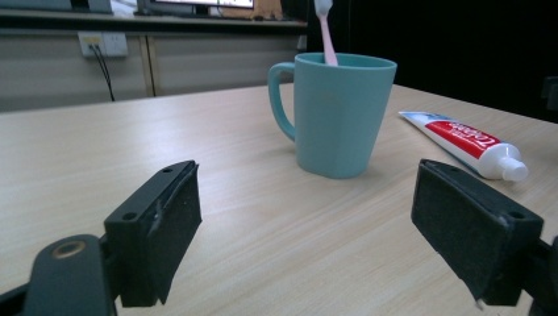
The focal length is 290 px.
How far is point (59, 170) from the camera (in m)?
0.253
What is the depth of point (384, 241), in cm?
19.2
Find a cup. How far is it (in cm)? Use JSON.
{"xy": [341, 92], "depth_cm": 21.9}
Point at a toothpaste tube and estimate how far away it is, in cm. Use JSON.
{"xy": [491, 156], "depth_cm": 26.4}
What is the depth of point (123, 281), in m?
0.064
